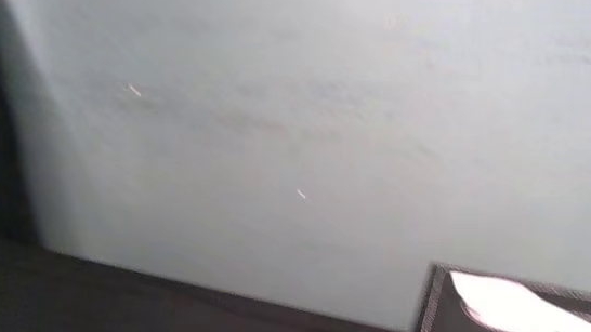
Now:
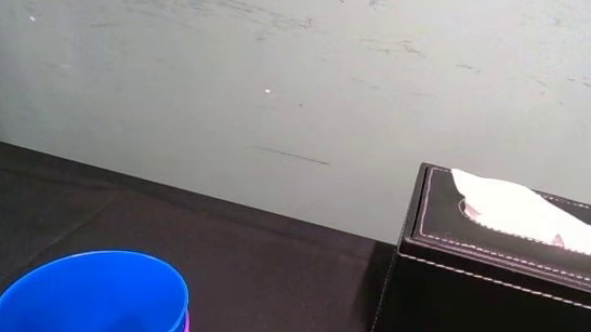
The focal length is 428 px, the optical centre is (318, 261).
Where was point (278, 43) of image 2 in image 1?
[307, 154]
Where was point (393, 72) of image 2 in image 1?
[411, 171]
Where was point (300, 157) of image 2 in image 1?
[332, 249]
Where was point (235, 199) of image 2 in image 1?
[275, 289]
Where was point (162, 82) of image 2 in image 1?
[209, 192]
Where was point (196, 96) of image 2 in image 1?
[238, 202]
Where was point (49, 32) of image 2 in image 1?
[117, 159]
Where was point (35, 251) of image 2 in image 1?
out of view
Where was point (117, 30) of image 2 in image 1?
[171, 153]
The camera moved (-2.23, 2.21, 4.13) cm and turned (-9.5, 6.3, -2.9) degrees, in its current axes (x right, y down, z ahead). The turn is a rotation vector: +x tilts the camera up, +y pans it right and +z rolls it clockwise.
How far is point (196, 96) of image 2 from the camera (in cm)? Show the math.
Same point in image 1: (238, 202)
Lens distortion: small
Corrected for the turn = (238, 202) rotated by (9.5, -6.3, 2.9) degrees = (189, 119)
Disparity in y = 119 − 96 = 23 px
Pixels from centre = 119 − 261 = -142 px
Depth = (focal length × move down − pixels from centre × move ahead) ÷ disparity = (428 × 2.21 − (-142) × 4.13) ÷ 23 = (945.88 − (-586.46)) ÷ 23 = 1532.34 ÷ 23 = 66.6 cm
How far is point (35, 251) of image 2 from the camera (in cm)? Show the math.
Same point in image 1: out of view, so can't triangulate
Estimated depth ≈ 32.7 cm
